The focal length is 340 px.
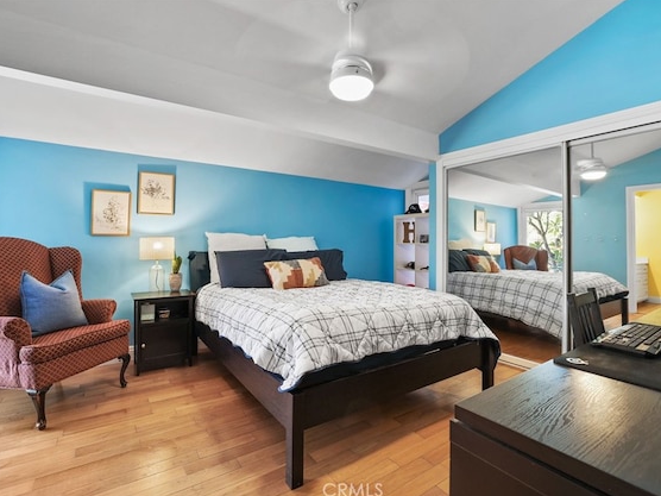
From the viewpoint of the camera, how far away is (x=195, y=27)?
6.84ft

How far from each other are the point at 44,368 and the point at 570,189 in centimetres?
394

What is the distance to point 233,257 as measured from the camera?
3180 mm

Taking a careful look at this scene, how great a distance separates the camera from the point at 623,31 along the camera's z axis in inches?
91.7

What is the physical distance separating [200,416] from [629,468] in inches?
90.3

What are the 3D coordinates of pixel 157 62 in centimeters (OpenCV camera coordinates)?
(-113, -122, 225)

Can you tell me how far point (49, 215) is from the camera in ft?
9.91

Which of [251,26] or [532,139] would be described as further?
[532,139]

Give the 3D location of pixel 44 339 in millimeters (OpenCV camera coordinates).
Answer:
(-1876, 601, 2280)

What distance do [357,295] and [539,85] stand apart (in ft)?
7.68

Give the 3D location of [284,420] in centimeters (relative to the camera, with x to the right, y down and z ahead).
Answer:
(-23, 86, 169)

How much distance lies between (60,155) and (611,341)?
4.02 m

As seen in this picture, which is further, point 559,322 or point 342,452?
point 559,322

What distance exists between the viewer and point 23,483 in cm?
161

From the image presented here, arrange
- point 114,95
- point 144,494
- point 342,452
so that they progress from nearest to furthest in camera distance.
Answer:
point 144,494, point 342,452, point 114,95

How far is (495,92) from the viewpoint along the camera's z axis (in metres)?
3.09

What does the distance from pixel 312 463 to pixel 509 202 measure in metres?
2.82

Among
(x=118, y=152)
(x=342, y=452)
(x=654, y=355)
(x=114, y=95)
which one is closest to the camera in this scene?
(x=654, y=355)

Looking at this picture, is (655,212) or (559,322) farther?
(559,322)

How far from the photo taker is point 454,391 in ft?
8.45

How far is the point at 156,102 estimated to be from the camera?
2.34 metres

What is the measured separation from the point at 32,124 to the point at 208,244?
66.7 inches

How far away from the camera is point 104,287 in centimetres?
325
